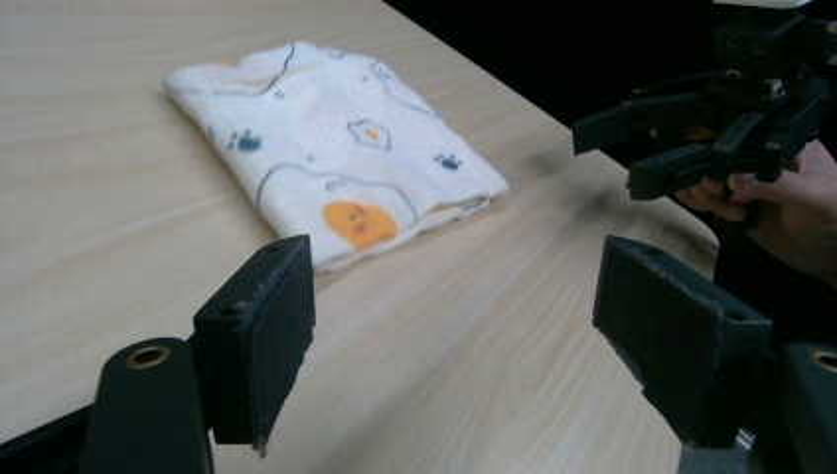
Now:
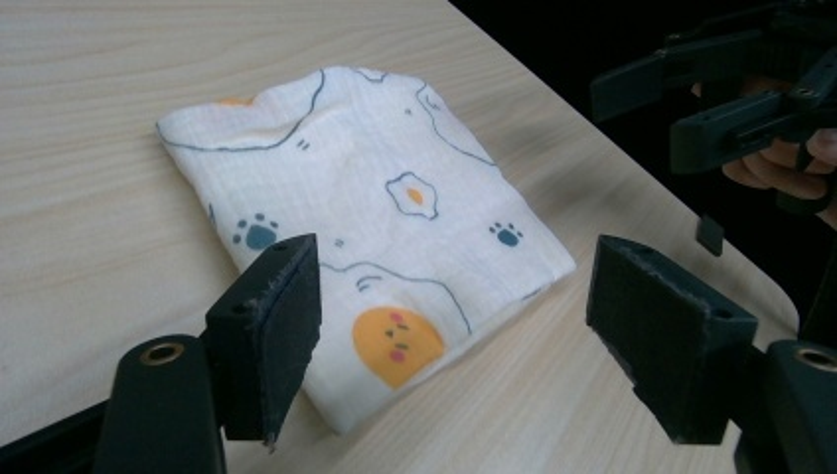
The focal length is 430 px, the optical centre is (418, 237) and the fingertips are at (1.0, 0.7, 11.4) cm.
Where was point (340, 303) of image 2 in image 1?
[312, 194]
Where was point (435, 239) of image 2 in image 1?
[388, 161]
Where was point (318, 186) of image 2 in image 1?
[293, 122]
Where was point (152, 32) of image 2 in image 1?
[155, 27]
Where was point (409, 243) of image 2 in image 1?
[367, 162]
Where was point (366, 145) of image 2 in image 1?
[330, 98]
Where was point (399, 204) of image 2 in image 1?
[359, 138]
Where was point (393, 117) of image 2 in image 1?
[352, 82]
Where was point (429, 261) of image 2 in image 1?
[383, 173]
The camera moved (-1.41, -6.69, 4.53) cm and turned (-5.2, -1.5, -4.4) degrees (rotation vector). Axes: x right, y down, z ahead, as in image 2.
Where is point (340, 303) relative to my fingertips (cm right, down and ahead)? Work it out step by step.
Match in image 1: (312, 194)
Lens distortion: small
Corrected for the turn = (312, 194) rotated by (5.2, 1.5, 4.4) degrees = (328, 147)
Shift in y = 147 − 303 = -156 px
Pixels from centre = 147 − 237 = -90 px
Depth = (focal length × move down − pixels from centre × move ahead) ÷ shift = (430 × (-6.69) − (-90) × 4.53) ÷ (-156) = (-2876.7 − (-407.7)) ÷ (-156) = -2469 ÷ (-156) = 15.8 cm
Right of the camera = (x − centre x) × depth ÷ focal length = (340 − 418) × 15.8 ÷ 430 = -2.9 cm
Down from the camera = (y − centre y) × depth ÷ focal length = (303 − 237) × 15.8 ÷ 430 = 2.4 cm
Offset = (right, down, depth) − fingertips = (-2.9, 2.4, 15.8) − (1.0, 0.7, 11.4) = (-3.9, 1.7, 4.4) cm
Between the fingers? no
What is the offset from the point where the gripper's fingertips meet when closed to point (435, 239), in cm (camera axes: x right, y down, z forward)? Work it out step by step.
Match in image 1: (388, 161)
Lens distortion: small
Corrected for the turn = (388, 161) rotated by (5.2, 1.5, 4.4) degrees = (406, 118)
Shift in y = 118 − 239 = -121 px
Pixels from centre = 118 − 237 = -119 px
Depth = (focal length × move down − pixels from centre × move ahead) ÷ shift = (430 × (-6.69) − (-119) × 4.53) ÷ (-121) = (-2876.7 − (-539.07)) ÷ (-121) = -2337.63 ÷ (-121) = 19.3 cm
Right of the camera = (x − centre x) × depth ÷ focal length = (435 − 418) × 19.3 ÷ 430 = 0.8 cm
Down from the camera = (y − centre y) × depth ÷ focal length = (239 − 237) × 19.3 ÷ 430 = 0.1 cm
Offset = (right, down, depth) − fingertips = (0.8, 0.1, 19.3) − (1.0, 0.7, 11.4) = (-0.2, -0.6, 7.9) cm
Between the fingers? no
